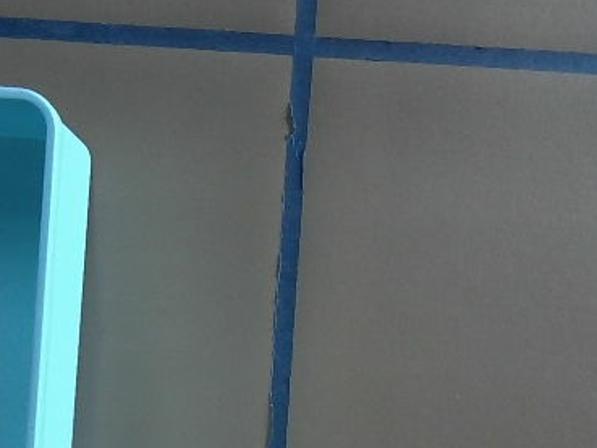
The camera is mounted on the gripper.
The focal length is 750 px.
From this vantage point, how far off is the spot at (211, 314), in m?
0.382 metres
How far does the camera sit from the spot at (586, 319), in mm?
393 millimetres
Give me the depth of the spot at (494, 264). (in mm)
389 millimetres
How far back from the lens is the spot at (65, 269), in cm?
33.3 centimetres
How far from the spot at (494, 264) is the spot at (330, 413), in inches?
4.5 inches
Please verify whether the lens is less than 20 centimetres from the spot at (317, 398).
no
